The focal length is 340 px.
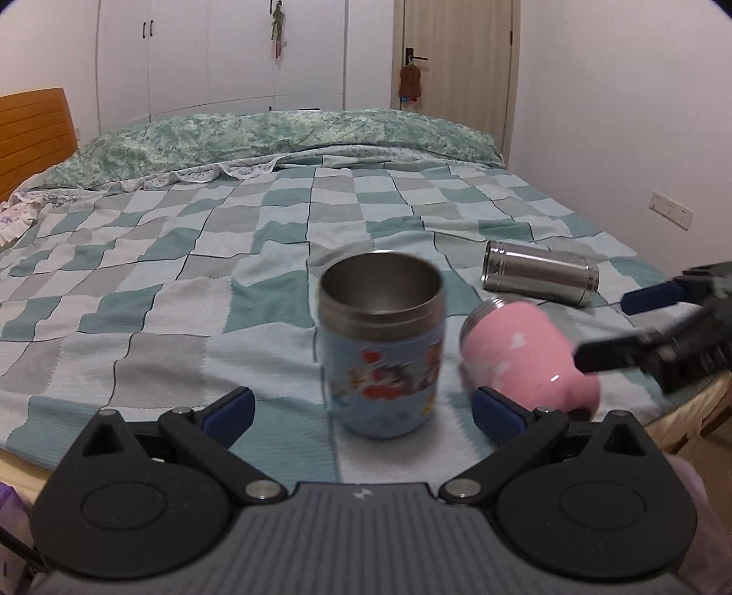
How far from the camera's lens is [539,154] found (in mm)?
1966

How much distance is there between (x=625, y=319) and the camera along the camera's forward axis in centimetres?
35.6

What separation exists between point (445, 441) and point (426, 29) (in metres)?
2.41

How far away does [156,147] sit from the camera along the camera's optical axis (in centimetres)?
93.2

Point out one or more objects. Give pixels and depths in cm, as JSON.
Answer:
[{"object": "pink cup", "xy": [526, 354], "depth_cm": 21.2}, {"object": "blue cartoon cup", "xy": [382, 353], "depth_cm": 18.7}, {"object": "checked bedspread", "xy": [228, 256], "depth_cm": 47.6}, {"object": "steel flask", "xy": [539, 280], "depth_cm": 38.2}]

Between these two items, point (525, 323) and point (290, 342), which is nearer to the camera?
point (525, 323)

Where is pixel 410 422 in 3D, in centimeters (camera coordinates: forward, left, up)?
(22.8, -3.1, -8.1)

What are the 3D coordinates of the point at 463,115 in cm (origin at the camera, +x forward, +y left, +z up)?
(205.2, -68.1, 132.9)

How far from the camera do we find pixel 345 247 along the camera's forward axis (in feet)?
1.58

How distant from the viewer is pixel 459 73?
6.147ft

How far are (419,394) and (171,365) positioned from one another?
0.696 ft

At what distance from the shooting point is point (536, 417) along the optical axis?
0.10 m

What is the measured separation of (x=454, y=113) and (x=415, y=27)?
0.68m

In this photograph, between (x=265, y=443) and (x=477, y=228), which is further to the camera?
(x=477, y=228)

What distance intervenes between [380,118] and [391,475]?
1.09 meters

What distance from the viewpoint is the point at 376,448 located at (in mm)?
231

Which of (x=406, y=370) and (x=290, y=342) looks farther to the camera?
(x=290, y=342)

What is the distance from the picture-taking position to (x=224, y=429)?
0.11m
